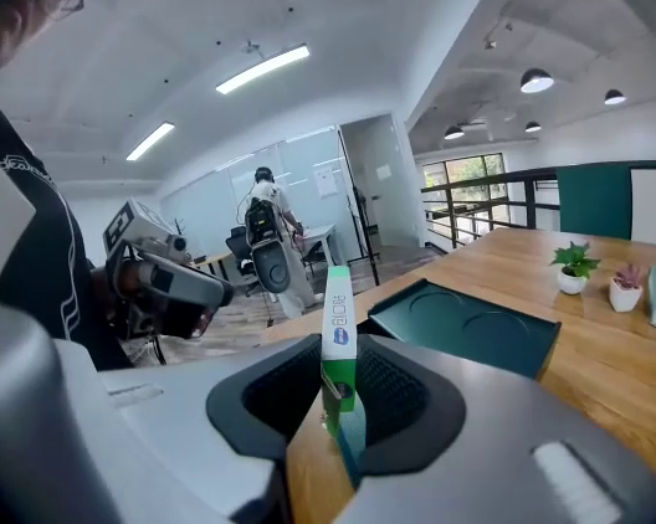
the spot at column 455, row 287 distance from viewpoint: 0.40 m
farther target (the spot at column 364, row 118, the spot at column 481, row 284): the spot at column 364, row 118
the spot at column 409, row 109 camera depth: 2.12 m
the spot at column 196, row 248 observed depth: 3.70 m
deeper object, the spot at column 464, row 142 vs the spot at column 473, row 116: the spot at column 464, row 142
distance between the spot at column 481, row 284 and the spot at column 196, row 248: 4.66 m
